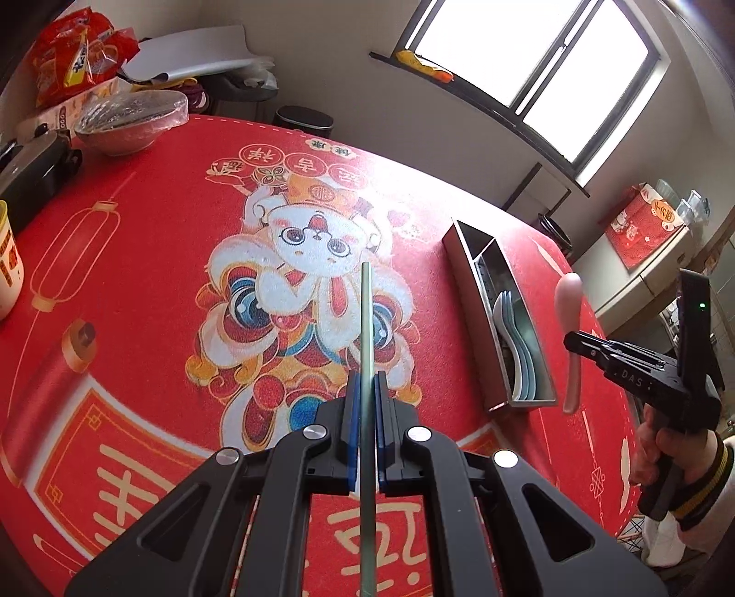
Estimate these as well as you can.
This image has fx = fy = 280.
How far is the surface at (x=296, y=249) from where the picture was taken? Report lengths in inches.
11.3 inches
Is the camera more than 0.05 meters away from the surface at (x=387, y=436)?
Yes
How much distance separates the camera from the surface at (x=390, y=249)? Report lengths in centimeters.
34.9 centimeters
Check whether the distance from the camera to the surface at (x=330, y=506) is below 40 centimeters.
Yes
